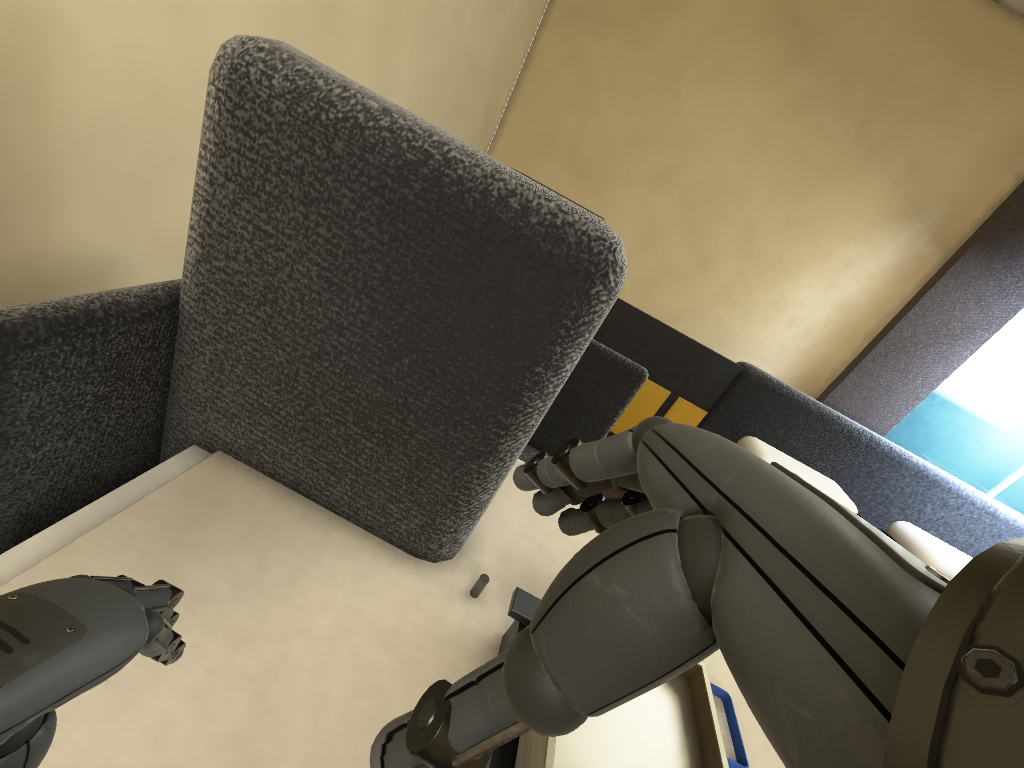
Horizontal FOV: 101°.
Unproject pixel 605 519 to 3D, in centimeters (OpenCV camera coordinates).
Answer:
(3.7, 5.3, 16.8)

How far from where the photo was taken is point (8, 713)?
0.444 feet

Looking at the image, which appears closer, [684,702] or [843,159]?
[684,702]

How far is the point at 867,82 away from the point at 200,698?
290.4cm

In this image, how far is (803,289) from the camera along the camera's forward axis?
88.29 inches

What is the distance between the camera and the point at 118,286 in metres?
0.778

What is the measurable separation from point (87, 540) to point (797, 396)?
103.71 inches

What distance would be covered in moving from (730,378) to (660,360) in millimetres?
372

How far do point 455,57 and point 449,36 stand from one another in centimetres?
10.4

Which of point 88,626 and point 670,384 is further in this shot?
point 670,384

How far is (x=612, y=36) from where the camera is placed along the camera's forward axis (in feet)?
6.598

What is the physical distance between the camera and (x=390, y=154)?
46.0 cm

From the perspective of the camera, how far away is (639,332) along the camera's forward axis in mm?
2265

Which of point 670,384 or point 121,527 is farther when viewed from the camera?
point 670,384

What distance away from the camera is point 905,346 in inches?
84.59

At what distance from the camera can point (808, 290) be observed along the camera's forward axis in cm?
224.0

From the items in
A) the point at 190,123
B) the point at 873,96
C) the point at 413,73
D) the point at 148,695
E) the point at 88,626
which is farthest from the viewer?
the point at 873,96

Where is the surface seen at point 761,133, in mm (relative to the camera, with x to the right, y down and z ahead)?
(1189, -1194, 2035)

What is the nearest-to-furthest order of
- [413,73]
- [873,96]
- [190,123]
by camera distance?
[190,123]
[413,73]
[873,96]

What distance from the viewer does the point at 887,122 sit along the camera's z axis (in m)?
1.929

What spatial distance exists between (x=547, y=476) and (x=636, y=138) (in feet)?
7.977

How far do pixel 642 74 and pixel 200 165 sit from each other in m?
2.197

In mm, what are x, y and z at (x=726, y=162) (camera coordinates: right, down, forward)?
(1057, -1092, 2105)
